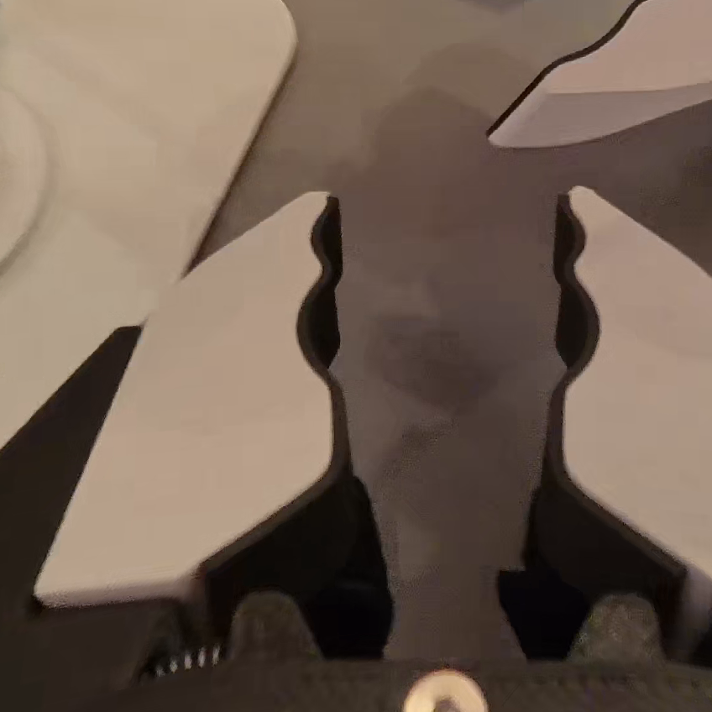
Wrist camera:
Need depth of pixel [41, 133] from the camera. In cm, please.
20.0
Need depth of pixel [27, 41] from the camera. In cm, please.
21.5
Need depth of pixel [457, 348] from the camera. In cm, please.
18.6
Need depth of pixel [264, 543] from the camera. In cm, please.
7.1
Need depth of pixel [99, 577] from the camera. In cm, please.
7.0
Need depth of pixel [402, 30] from the camera. In cm, please.
22.1
